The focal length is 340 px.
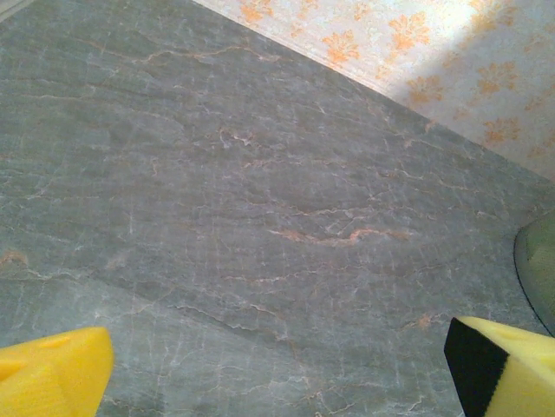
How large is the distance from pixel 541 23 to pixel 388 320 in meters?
0.407

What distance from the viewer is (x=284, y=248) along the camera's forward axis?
345 mm

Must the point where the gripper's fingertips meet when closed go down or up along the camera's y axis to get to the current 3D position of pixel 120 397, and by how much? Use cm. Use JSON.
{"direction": "down", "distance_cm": 9.9}

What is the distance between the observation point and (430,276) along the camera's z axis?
0.387 meters

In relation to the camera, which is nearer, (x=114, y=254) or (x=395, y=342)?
(x=114, y=254)

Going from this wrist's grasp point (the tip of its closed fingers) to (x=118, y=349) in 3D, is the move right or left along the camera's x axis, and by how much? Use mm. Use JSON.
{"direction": "left", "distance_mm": 118}

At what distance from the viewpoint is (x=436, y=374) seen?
1.077 ft

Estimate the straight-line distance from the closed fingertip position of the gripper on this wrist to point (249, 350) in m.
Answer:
0.210

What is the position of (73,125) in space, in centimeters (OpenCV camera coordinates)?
(-19.9, -8.3, 33.7)

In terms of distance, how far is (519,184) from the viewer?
1.778ft

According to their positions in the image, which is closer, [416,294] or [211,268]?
[211,268]

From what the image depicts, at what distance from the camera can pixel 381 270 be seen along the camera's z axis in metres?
0.369

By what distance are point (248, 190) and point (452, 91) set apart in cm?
36.5

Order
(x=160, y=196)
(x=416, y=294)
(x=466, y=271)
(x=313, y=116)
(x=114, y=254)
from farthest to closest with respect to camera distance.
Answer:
1. (x=313, y=116)
2. (x=466, y=271)
3. (x=416, y=294)
4. (x=160, y=196)
5. (x=114, y=254)

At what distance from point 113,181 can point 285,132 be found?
21.0cm

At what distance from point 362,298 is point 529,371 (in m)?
0.294

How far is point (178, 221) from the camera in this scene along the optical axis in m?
0.322

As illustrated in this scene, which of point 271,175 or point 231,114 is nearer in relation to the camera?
point 271,175

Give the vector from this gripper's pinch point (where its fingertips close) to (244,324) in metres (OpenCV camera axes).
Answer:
(-0.026, 0.065, 0.201)

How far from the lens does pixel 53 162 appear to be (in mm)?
311

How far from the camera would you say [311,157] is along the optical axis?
420 mm

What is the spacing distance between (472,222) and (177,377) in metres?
0.410

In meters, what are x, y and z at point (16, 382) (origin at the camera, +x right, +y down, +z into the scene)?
(-0.049, 0.033, 0.065)

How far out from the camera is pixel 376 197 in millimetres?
423

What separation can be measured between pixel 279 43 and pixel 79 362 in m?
0.530

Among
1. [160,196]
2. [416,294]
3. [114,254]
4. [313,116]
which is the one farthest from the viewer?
[313,116]

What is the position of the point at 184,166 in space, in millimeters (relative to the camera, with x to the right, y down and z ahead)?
(-93, -45, 355)
